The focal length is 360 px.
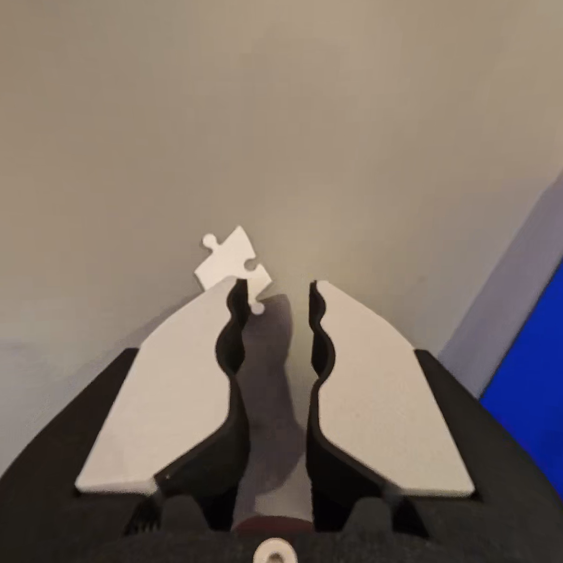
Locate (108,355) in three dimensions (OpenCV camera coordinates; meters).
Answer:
(-0.070, 0.031, 0.142)

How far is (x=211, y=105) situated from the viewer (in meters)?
0.165

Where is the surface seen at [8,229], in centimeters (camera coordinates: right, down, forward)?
(-10.4, -1.8, 13.9)

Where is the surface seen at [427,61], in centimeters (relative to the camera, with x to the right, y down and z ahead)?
(7.4, -11.0, 19.7)

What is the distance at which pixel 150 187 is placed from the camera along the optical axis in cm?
15.4

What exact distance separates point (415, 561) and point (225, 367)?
5.8 centimetres

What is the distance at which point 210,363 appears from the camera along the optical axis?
3.37 inches

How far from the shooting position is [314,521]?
15.3cm

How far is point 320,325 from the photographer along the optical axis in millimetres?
100

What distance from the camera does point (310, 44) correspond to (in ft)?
0.594

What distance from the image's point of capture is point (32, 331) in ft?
0.447

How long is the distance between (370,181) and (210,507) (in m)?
0.164

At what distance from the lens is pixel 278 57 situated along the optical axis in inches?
6.93

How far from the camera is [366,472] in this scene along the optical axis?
0.203 feet

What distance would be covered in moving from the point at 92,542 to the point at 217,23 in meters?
0.193
